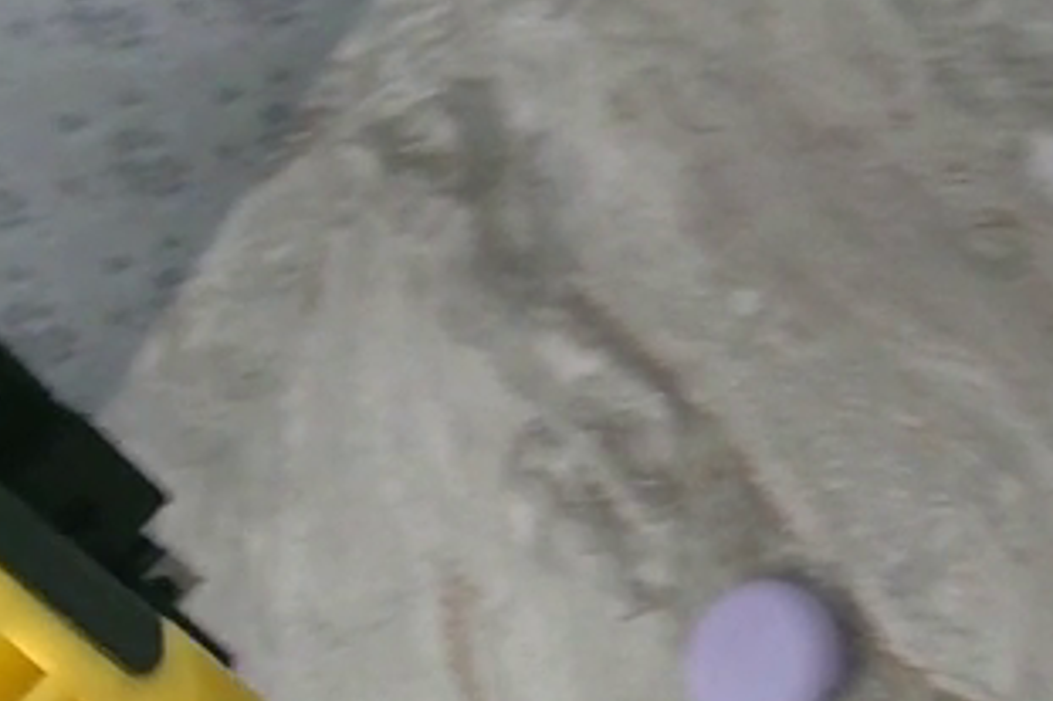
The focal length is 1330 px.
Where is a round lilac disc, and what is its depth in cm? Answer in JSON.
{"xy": [766, 651], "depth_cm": 37.8}
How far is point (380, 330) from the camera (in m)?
0.591
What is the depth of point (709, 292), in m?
0.473
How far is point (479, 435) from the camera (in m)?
0.521
